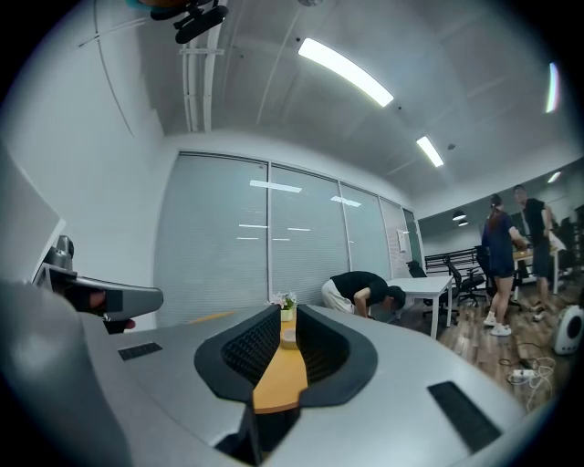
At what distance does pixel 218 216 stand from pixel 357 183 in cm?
218.6

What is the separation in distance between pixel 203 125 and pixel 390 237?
334.1cm

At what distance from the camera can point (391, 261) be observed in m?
2.13

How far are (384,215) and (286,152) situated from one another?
6.843 feet

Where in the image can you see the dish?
[288,338]

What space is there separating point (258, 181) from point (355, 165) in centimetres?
191.4

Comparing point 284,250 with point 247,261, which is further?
point 284,250

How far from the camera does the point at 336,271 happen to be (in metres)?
1.60

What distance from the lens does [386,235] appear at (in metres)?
2.20

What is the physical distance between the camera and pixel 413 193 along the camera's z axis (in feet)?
10.60

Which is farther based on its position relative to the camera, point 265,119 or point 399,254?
point 399,254

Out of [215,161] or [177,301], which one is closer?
[177,301]

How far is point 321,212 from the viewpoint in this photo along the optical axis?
1.69m

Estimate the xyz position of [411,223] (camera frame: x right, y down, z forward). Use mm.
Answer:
(3228, -360, 2958)

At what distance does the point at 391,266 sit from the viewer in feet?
6.86

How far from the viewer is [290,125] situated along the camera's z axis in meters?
1.83

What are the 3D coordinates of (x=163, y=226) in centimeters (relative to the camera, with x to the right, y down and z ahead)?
(-113.6, -9.0, 98.8)

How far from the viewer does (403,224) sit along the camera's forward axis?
8.626 ft
